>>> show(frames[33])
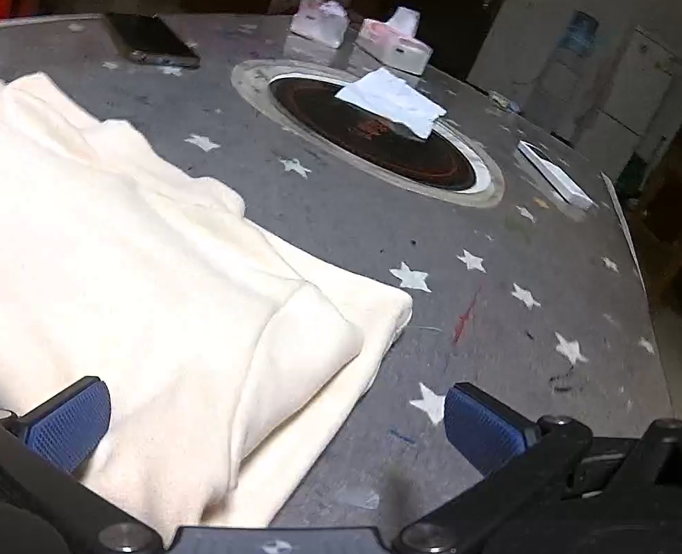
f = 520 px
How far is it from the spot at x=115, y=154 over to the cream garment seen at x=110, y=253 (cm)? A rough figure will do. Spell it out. Nine centimetres
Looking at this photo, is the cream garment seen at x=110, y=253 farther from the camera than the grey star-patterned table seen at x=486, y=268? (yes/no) No
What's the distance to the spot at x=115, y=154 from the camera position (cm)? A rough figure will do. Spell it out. Twenty-five centimetres
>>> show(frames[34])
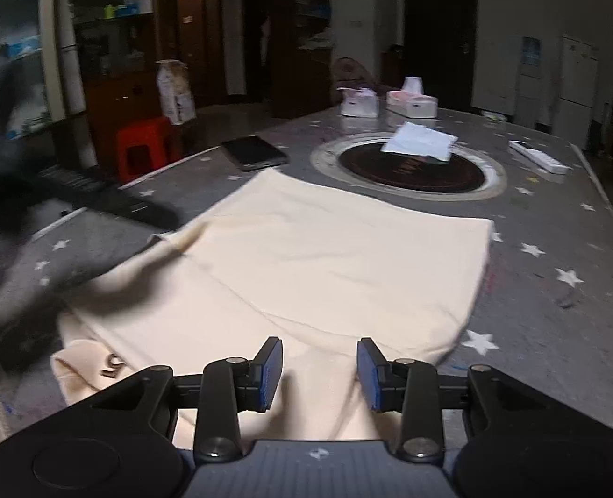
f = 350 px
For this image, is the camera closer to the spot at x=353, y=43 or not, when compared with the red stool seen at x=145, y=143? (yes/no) No
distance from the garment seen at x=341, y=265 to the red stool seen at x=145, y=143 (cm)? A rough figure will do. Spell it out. One hundred ninety-four centimetres
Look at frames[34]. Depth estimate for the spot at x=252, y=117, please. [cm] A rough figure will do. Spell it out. Four hundred centimetres
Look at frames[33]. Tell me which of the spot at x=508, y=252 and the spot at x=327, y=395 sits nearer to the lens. The spot at x=327, y=395
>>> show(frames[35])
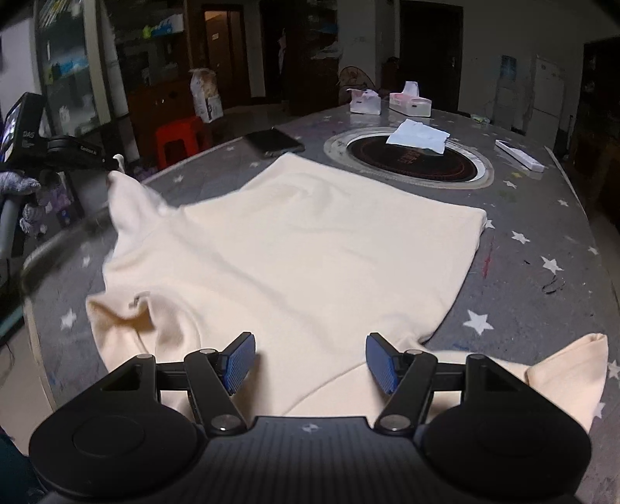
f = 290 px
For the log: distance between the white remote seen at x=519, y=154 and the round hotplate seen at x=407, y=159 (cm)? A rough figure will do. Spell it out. Thirty-one centimetres
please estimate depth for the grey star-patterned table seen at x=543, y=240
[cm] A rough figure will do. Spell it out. Twenty-six centimetres
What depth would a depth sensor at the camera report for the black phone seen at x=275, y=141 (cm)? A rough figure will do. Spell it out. Forty-nine centimetres
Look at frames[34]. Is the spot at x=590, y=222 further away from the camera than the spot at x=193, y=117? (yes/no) No
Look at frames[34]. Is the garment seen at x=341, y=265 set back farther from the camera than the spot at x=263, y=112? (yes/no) No
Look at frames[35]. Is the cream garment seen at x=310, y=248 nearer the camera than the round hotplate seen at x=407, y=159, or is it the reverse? The cream garment
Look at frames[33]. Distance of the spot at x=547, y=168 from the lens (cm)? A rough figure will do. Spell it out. Sixty-seven centimetres
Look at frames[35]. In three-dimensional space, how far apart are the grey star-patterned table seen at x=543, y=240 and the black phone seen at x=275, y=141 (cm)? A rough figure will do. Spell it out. Forty-six centimetres
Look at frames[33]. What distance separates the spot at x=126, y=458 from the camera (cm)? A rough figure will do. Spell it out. Thirteen centimetres
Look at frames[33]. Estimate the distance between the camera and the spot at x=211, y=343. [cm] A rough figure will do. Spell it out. Seventeen centimetres
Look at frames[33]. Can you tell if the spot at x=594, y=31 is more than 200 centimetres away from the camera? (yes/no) Yes
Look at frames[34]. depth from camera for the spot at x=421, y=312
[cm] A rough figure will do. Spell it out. Twenty-three centimetres
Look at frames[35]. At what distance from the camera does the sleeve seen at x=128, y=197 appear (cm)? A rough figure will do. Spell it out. Twenty-nine centimetres
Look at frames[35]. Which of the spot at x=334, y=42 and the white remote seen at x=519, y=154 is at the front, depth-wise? The white remote seen at x=519, y=154
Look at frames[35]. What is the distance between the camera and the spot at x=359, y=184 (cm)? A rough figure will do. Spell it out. Thirty-four centimetres
